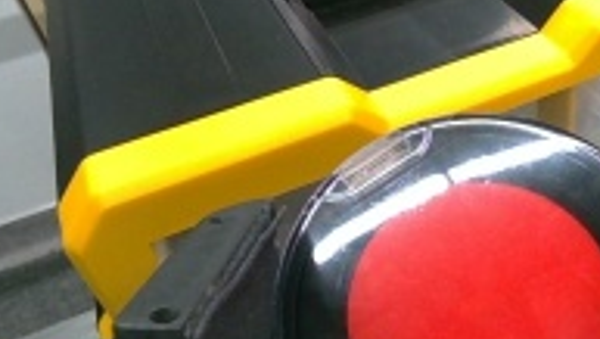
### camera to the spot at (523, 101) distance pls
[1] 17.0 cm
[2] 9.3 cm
[1] 17.0 cm

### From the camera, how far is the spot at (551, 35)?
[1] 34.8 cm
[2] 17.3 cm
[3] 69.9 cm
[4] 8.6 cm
[2] 17.3 cm

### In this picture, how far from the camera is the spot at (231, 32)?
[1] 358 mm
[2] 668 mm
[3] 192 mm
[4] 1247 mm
[3] 192 mm

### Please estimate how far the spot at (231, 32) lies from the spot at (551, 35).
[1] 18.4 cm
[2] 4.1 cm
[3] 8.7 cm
[3] 8.7 cm

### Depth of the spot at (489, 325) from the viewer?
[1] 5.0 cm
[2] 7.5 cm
[2] 7.5 cm

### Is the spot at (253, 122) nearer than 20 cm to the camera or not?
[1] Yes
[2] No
[1] Yes

